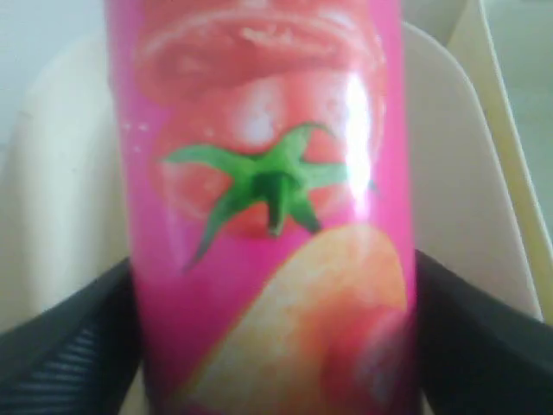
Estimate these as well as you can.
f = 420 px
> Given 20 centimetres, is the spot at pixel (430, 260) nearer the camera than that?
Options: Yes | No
Yes
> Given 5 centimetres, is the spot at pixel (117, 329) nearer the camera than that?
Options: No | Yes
No
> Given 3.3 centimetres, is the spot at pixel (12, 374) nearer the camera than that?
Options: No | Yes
No
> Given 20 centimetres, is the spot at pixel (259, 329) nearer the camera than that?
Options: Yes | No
Yes
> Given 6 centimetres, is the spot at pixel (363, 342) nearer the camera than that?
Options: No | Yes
No
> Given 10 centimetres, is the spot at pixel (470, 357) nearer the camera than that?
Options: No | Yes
Yes
